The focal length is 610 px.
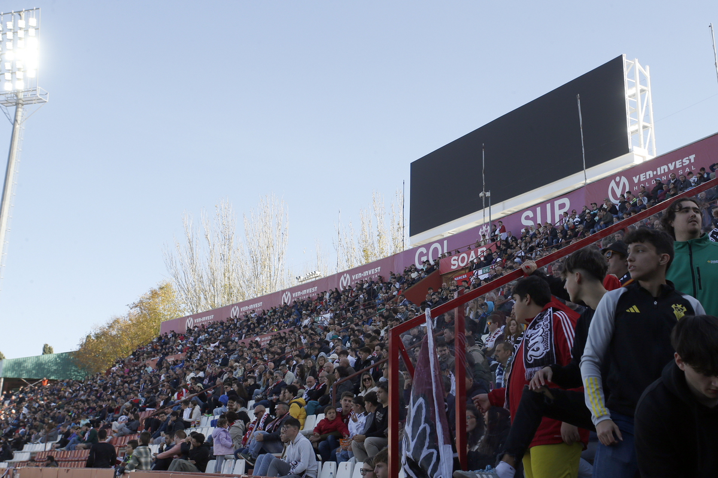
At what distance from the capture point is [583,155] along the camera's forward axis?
22.9m

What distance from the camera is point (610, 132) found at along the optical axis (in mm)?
22297

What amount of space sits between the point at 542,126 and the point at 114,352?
42085mm

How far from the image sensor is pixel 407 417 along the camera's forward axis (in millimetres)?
3863

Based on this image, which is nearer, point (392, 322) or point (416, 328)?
point (416, 328)

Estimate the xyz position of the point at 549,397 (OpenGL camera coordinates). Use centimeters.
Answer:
(86, -72, -274)

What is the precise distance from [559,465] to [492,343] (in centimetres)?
87

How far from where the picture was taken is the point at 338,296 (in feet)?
85.9

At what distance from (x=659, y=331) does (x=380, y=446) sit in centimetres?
426

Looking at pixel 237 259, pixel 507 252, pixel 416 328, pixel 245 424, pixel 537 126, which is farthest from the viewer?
pixel 237 259

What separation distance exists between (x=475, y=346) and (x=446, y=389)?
316mm

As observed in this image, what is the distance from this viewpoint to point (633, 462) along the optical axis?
2.36m

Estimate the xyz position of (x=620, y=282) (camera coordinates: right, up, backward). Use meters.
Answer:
(1.51, -0.25, -3.51)

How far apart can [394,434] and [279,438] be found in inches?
198

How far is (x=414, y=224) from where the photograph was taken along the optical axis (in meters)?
30.5

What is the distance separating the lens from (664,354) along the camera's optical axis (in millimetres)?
2422

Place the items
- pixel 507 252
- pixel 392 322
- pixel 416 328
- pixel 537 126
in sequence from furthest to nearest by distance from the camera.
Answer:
pixel 537 126
pixel 507 252
pixel 392 322
pixel 416 328

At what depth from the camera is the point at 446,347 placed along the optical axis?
3.79m

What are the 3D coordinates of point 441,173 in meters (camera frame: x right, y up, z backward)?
(4.00, 3.16, -29.28)

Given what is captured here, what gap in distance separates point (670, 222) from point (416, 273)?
19.1m

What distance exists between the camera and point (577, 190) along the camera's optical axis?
19.0 metres

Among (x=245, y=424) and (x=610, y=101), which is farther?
(x=610, y=101)

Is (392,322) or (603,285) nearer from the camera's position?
(603,285)
